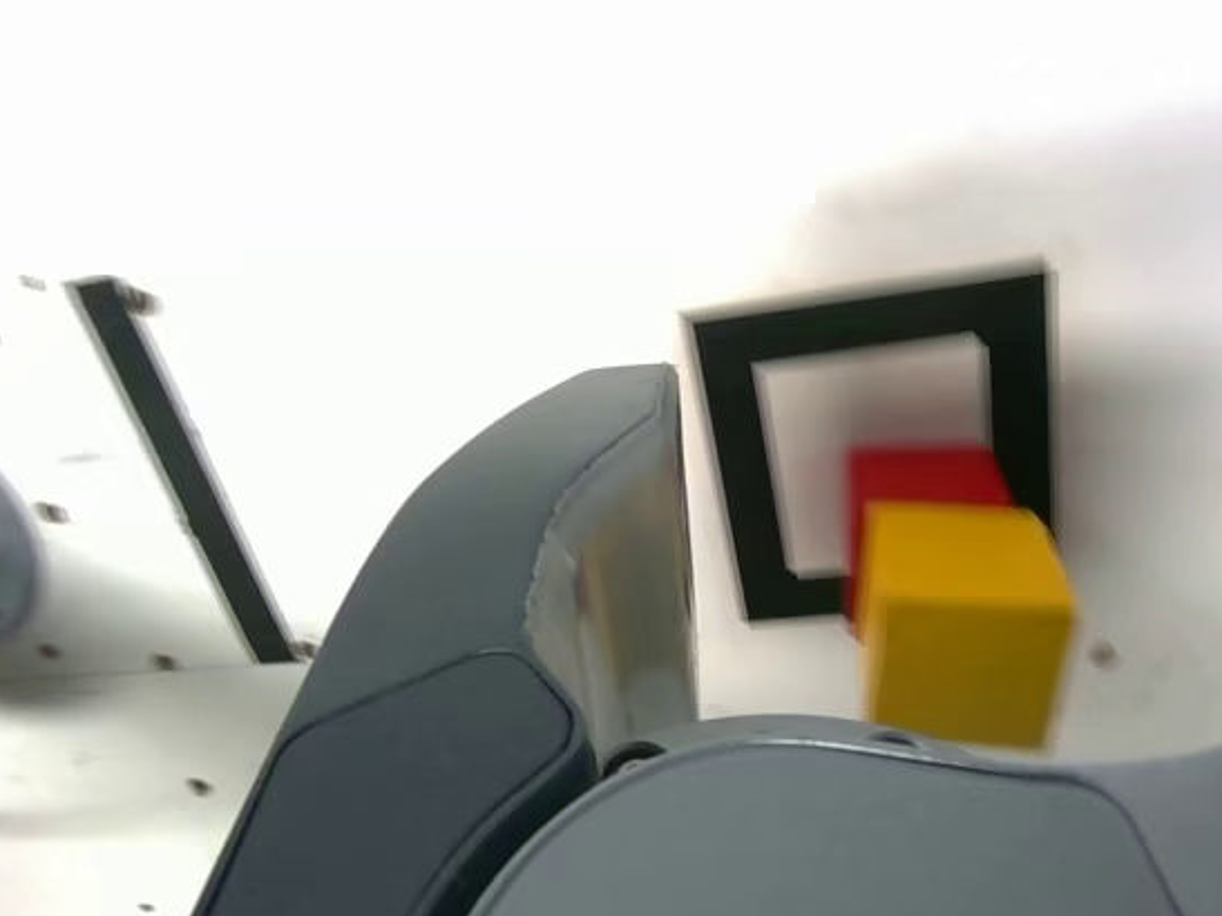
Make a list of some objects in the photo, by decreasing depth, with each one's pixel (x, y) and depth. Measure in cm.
red cube: [892, 474], 23.9 cm
black square frame: [1006, 309], 23.2 cm
yellow cube: [966, 611], 18.8 cm

